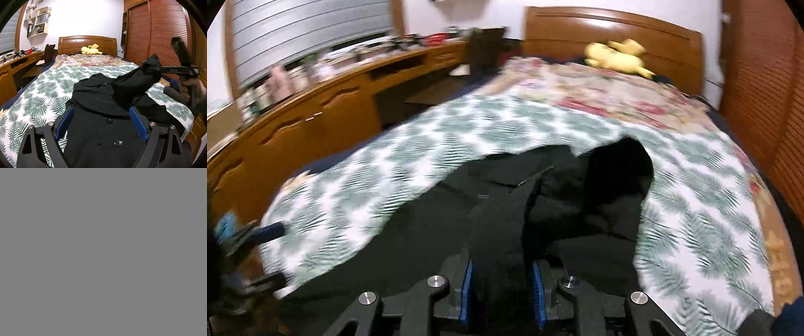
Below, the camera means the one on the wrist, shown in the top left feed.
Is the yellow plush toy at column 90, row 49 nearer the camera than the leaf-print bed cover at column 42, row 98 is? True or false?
False.
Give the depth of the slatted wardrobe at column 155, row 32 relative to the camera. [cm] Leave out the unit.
71.7
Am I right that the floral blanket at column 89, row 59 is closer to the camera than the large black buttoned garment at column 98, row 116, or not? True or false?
False.
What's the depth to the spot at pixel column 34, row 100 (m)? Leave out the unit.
0.315
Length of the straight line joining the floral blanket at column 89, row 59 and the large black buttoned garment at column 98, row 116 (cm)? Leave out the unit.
121.1
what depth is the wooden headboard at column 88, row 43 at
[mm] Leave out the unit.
1573
